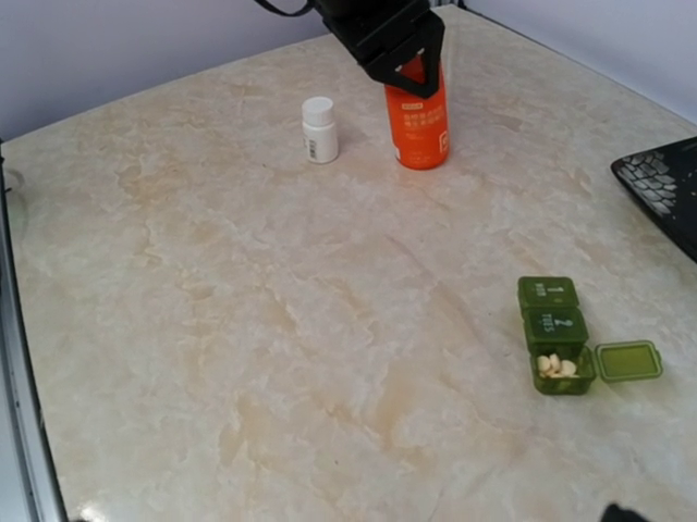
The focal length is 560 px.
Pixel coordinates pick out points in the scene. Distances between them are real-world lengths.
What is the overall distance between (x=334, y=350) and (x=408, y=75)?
224 millimetres

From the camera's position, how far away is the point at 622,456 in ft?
1.009

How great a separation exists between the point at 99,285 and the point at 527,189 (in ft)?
1.260

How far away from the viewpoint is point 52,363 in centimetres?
38.1

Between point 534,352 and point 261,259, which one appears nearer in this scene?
point 534,352

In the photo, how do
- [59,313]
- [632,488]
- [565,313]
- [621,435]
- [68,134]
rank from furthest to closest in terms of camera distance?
[68,134]
[59,313]
[565,313]
[621,435]
[632,488]

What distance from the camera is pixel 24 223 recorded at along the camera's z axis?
1.647 ft

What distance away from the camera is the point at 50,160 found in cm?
58.2

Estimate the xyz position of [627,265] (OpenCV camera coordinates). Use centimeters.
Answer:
(23.0, 0.4, 41.9)

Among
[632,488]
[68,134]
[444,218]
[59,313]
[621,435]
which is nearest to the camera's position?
[632,488]

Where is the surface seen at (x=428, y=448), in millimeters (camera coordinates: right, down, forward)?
(51, 113, 323)

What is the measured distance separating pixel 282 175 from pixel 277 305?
163mm

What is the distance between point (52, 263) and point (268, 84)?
34.8 centimetres

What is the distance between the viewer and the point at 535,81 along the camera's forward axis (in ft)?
2.122

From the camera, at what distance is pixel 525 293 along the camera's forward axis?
374mm

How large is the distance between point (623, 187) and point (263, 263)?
341 millimetres

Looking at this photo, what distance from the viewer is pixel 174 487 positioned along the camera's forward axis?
31.1cm

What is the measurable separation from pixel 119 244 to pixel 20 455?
0.204m

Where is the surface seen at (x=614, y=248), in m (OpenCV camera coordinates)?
(0.226, -0.011, 0.434)

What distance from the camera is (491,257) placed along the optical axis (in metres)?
0.435

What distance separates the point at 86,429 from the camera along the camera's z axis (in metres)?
0.341

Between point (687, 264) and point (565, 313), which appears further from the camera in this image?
point (687, 264)
